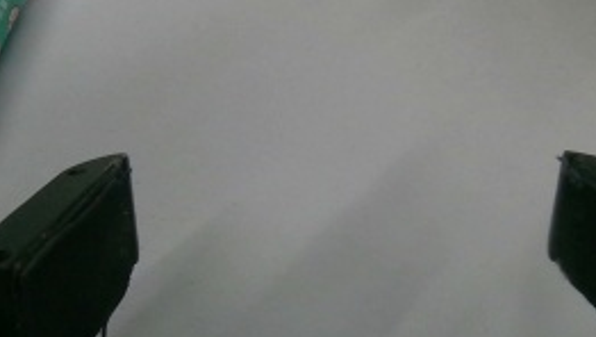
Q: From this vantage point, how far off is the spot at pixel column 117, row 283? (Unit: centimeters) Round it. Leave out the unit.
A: 9
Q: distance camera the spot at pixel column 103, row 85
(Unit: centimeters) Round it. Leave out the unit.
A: 15
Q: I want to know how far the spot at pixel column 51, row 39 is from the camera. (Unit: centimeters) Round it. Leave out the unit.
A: 15
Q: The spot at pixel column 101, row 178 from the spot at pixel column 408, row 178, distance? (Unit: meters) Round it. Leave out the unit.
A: 0.09
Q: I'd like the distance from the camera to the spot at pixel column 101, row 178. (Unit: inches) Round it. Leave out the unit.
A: 3
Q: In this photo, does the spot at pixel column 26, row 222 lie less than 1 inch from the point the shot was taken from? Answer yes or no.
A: no
